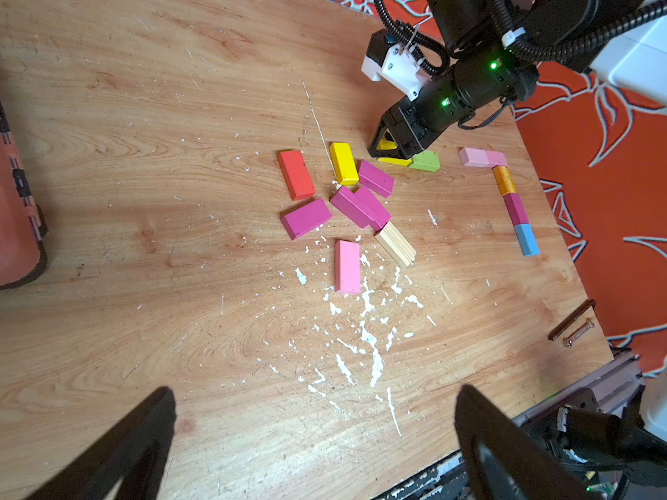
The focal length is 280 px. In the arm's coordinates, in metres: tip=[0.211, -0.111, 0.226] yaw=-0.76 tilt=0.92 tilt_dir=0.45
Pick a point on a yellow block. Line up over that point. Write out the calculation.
Yellow block: pixel (348, 178)
Where the gripper would land: (227, 373)
Offset right in the picture ≈ 0.137 m
Offset up in the picture ≈ 0.232 m
Picture right, in the arm's axes = (cos(yaw), sin(yaw)) = (cos(-0.76), sin(-0.76)) = (0.725, -0.689)
Picture up, in the arm's axes = (-sin(yaw), cos(yaw)) = (0.689, 0.725)
Move = offset right × picture right + offset up × picture up = 0.137 × (0.725, -0.689) + 0.232 × (0.689, 0.725) = (0.259, 0.074) m
Goal = tip + move = (0.211, -0.111) + (0.259, 0.074) = (0.470, -0.037) m
Distance to move = √(0.259² + 0.074²) = 0.269 m
Lined up before the move (within 0.02 m)? 0.269 ≥ 0.02, so no
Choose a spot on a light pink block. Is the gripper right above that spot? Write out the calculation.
Light pink block: pixel (348, 251)
Where the gripper would land: (227, 373)
Offset right in the picture ≈ 0.132 m
Offset up in the picture ≈ 0.131 m
Picture right, in the arm's axes = (cos(yaw), sin(yaw)) = (cos(-0.76), sin(-0.76)) = (0.725, -0.689)
Picture up, in the arm's axes = (-sin(yaw), cos(yaw)) = (0.689, 0.725)
Move = offset right × picture right + offset up × picture up = 0.132 × (0.725, -0.689) + 0.131 × (0.689, 0.725) = (0.186, 0.004) m
Goal = tip + move = (0.211, -0.111) + (0.186, 0.004) = (0.397, -0.107) m
Distance to move = √(0.186² + 0.004²) = 0.186 m
Lined up (within 0.02 m)? 0.186 ≥ 0.02, so no
